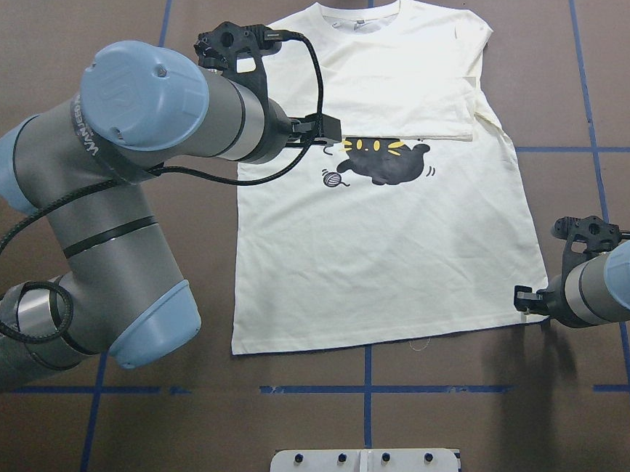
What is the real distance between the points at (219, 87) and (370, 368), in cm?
50.4
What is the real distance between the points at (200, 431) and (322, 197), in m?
0.400
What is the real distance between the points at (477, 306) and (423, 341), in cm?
10.2
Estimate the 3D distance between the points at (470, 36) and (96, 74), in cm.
73.4
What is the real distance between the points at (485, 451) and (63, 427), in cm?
61.0
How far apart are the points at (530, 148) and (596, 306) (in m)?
0.411
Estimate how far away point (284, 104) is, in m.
0.902
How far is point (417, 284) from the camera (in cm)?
81.2
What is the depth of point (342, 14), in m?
0.994
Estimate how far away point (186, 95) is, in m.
0.364
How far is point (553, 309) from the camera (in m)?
0.648
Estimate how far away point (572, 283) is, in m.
0.590
